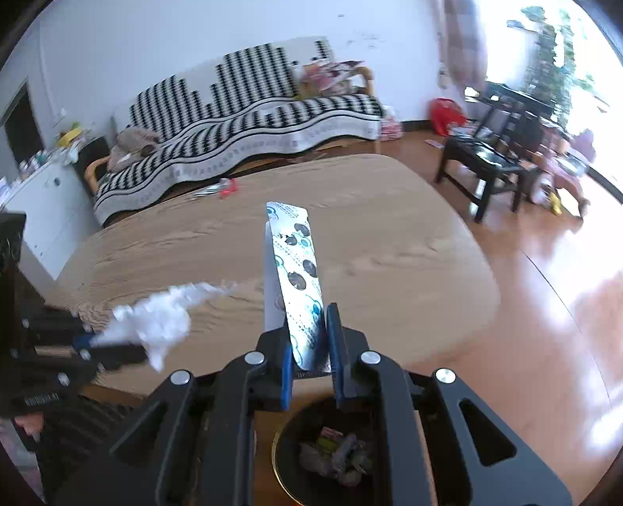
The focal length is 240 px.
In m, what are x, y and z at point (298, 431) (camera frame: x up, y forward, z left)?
(-0.364, 0.393, 0.027)

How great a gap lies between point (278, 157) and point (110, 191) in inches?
37.16

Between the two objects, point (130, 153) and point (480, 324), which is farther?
point (130, 153)

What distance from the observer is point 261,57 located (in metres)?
1.17

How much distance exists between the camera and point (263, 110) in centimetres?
109.5

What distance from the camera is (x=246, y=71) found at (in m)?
1.20

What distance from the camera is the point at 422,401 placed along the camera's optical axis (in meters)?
0.06

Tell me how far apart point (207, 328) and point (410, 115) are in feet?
7.43

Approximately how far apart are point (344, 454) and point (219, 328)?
420 millimetres

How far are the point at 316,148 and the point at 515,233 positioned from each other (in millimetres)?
1083

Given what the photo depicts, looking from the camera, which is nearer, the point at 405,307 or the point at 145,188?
the point at 405,307

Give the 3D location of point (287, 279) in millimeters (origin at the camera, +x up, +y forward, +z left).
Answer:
(-13, 120, 12)

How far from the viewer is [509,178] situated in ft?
2.82

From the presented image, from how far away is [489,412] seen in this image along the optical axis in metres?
0.05

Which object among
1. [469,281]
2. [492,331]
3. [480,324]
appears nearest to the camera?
[480,324]

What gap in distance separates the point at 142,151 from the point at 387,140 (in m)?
1.79

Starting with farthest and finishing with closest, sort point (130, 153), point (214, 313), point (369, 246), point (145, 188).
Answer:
point (130, 153) > point (145, 188) > point (369, 246) > point (214, 313)

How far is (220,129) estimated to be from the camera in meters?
1.03

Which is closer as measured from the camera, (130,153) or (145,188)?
(145,188)

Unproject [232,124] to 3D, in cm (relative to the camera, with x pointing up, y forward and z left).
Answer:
(63.4, 103.1, 39.1)

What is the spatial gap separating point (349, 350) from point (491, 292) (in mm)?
280

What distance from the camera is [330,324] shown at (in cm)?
10.2

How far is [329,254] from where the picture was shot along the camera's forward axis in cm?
35.3
